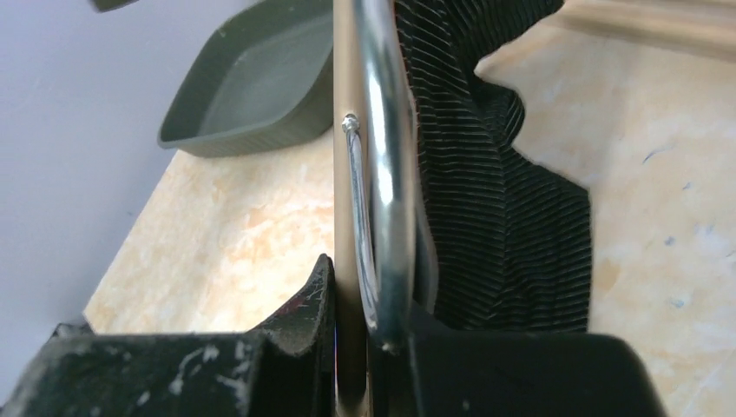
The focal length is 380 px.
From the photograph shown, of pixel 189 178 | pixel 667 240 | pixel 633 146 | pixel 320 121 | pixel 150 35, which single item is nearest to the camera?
pixel 667 240

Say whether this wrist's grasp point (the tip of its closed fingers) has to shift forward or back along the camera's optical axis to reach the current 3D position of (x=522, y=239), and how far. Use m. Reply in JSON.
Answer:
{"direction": "forward", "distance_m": 0.085}

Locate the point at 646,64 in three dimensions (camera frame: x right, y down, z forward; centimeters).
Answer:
(19.2, -10.1, 25.5)

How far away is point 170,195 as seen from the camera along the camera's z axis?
1.978 ft

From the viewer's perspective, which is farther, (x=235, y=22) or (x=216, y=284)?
(x=235, y=22)

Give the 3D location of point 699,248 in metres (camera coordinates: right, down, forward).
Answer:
(0.176, 0.020, 0.197)

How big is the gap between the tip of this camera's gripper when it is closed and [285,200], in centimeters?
29.0

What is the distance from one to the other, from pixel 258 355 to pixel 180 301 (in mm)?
486

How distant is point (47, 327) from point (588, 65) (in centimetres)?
84.0

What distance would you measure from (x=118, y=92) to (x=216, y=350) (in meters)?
0.759

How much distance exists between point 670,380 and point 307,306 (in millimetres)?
195

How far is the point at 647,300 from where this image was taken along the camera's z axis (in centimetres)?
20.0

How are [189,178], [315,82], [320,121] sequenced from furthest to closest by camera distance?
[189,178], [320,121], [315,82]

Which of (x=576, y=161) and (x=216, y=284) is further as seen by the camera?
(x=216, y=284)

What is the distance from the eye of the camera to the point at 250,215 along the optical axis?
0.449 metres

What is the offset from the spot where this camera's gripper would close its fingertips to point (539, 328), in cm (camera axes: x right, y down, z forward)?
(10.3, 4.7, 6.6)

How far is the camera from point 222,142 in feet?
1.500

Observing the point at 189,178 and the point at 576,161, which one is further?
the point at 189,178

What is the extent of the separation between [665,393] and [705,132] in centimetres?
15.0

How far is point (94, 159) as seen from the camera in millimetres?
626

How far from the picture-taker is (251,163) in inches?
19.69

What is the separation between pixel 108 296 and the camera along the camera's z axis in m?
0.576

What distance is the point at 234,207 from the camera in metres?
0.476

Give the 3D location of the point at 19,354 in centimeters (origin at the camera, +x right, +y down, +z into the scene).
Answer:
(-56.5, 23.1, 60.1)

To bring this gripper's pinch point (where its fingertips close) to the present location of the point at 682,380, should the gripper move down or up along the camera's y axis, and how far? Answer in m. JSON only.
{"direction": "down", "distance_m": 0.062}

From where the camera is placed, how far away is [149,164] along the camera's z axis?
27.07 inches

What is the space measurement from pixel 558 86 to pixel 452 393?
312 millimetres
